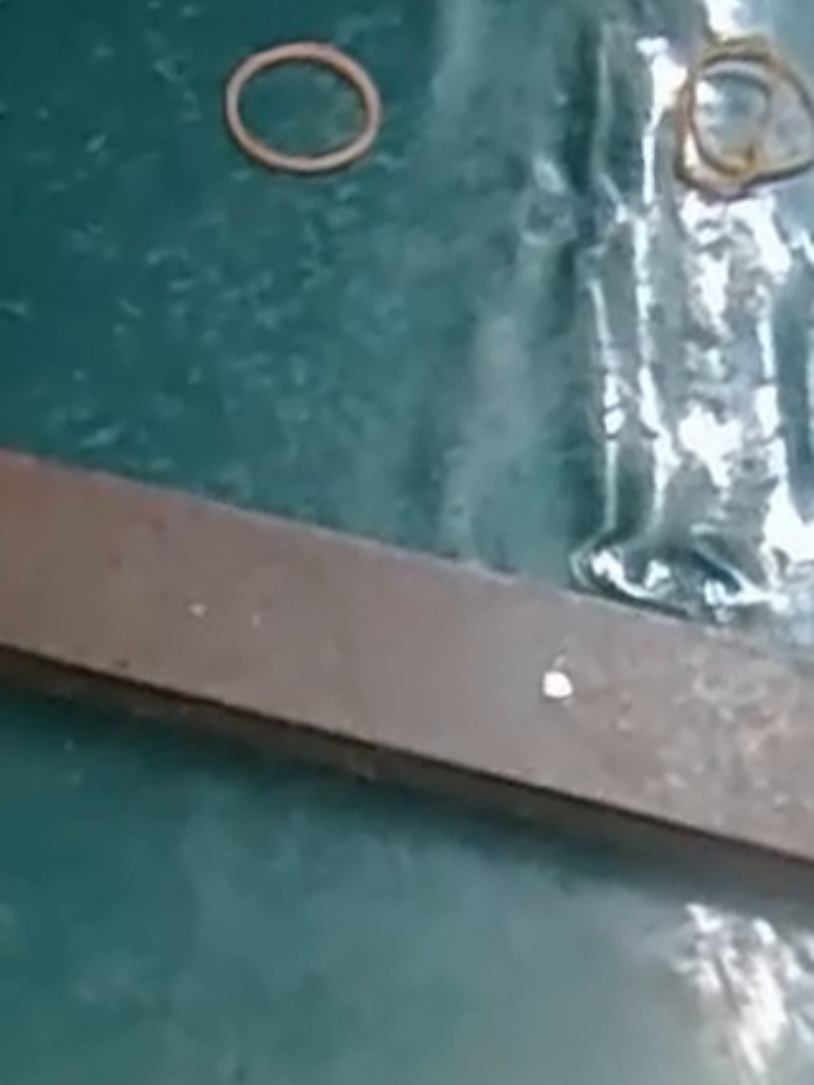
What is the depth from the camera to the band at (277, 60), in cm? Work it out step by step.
Edge pixels: (221, 107), (382, 107)
True span across the line of sight ~ 3.1 cm
Apparent span = 382 - 221 = 161 px
Focal length ~ 1950 px
Depth = focal length * true span / apparent span = 1950 * 3.1 / 161 = 37.5 cm
